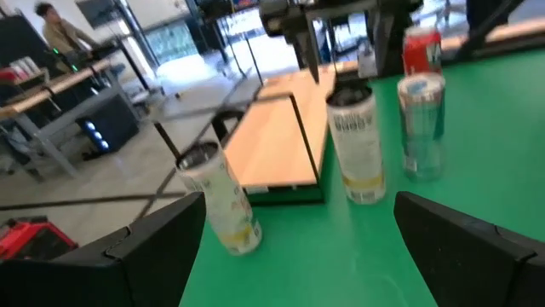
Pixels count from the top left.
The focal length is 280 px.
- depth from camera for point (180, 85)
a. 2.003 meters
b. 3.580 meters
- b. 3.580 meters
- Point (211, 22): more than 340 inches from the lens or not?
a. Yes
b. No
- b. No
